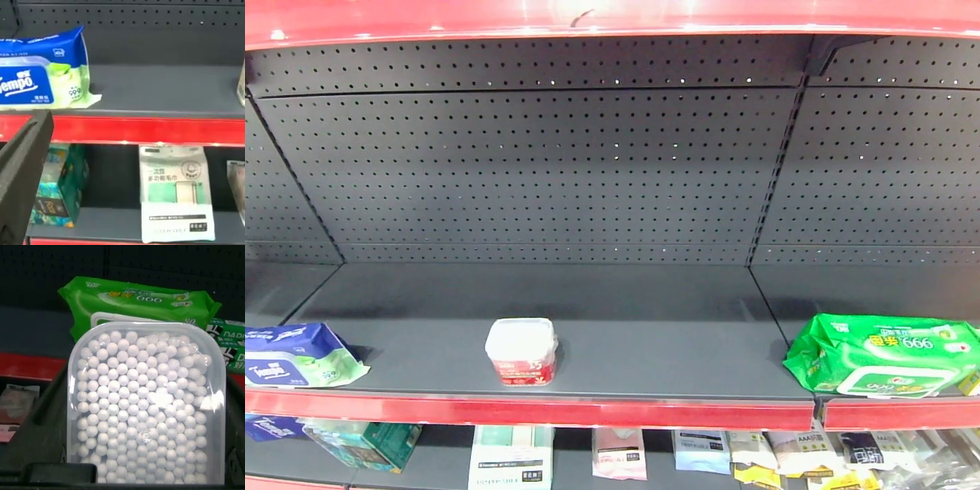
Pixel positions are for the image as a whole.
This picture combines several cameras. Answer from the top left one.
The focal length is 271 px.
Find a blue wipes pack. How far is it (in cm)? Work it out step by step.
Position in the image: (15, 71)
Edge pixels: (9, 38), (12, 108)
Size in the image = sqrt((12 - 9)^2 + (108 - 38)^2) = 70 px
Real size ≈ 9.1 cm
Distance = focal length * real size / size in the image = 271 * 9.1 / 70 = 35.2 cm
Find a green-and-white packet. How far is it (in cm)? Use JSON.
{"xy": [175, 191], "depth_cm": 65.7}
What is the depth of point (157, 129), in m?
0.379
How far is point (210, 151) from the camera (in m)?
0.829
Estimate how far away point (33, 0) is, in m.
0.552
